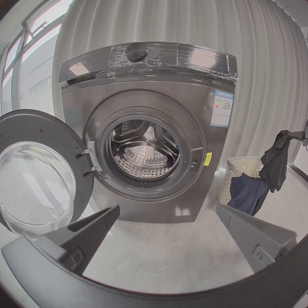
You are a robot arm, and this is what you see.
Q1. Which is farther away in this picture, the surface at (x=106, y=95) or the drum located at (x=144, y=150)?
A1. the drum located at (x=144, y=150)

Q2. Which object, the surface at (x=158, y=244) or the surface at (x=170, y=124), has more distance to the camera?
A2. the surface at (x=158, y=244)

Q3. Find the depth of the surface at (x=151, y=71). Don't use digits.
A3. two hundred twenty-nine millimetres

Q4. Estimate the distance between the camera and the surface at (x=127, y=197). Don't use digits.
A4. four hundred seventy millimetres

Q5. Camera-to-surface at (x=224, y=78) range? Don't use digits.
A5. two hundred six millimetres

